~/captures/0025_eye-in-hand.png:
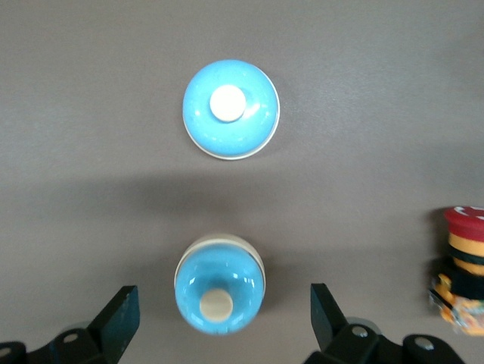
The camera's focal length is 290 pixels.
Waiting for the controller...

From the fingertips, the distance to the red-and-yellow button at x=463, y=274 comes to 15cm.
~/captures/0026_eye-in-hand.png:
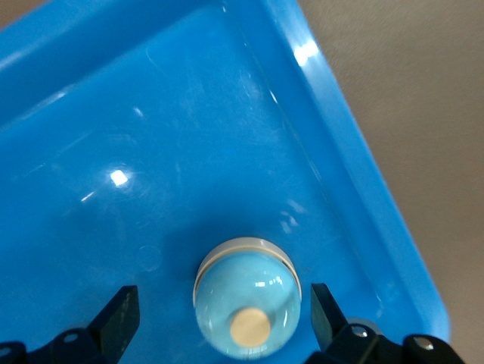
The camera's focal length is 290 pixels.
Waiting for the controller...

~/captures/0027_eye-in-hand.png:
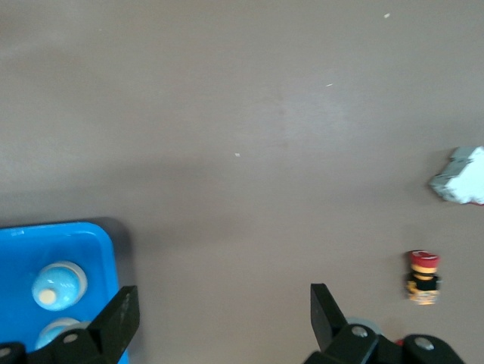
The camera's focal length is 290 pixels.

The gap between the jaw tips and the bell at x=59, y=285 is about 33cm.
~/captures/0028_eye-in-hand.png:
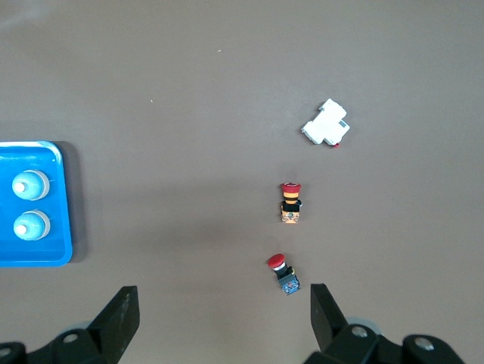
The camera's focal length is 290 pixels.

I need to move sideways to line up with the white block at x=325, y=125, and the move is 17cm right.
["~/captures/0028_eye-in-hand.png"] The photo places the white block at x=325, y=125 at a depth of 54cm.
